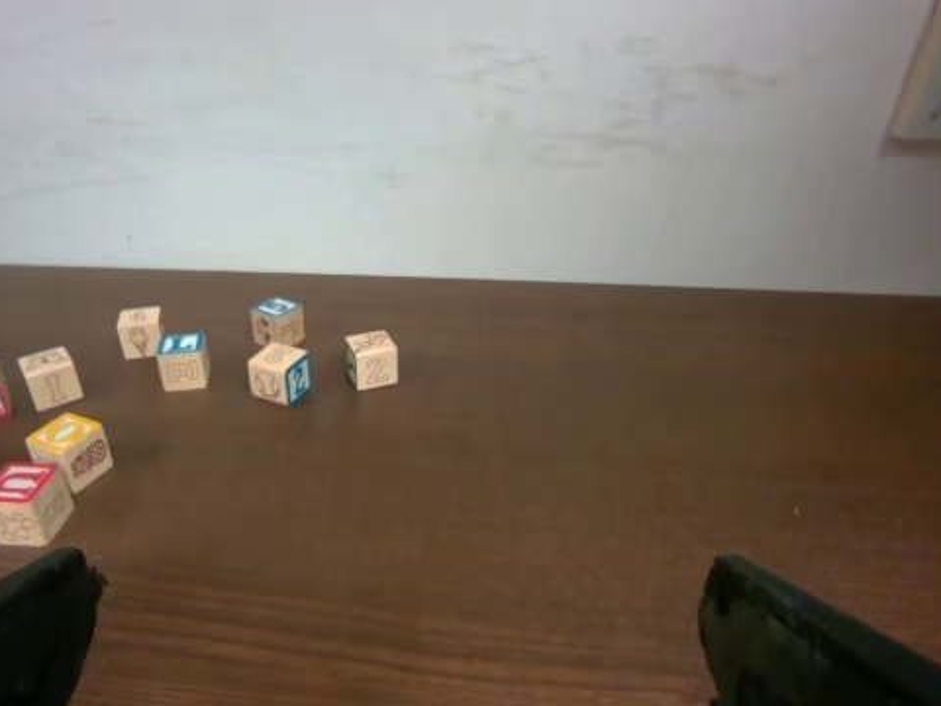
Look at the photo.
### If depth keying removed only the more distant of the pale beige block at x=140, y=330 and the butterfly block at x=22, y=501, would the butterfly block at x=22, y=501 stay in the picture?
yes

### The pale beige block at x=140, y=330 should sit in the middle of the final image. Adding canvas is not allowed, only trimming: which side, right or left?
right

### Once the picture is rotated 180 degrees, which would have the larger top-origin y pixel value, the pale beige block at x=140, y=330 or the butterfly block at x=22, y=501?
the pale beige block

